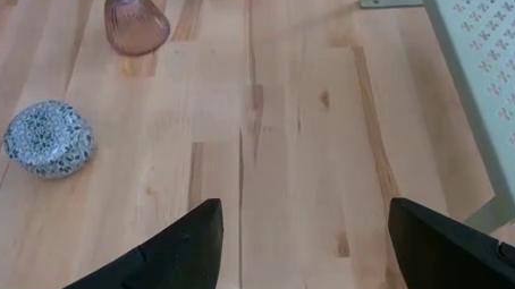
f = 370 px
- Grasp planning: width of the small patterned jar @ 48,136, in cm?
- Approx. 6.7 cm
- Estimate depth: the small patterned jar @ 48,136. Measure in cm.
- Approx. 29.6 cm
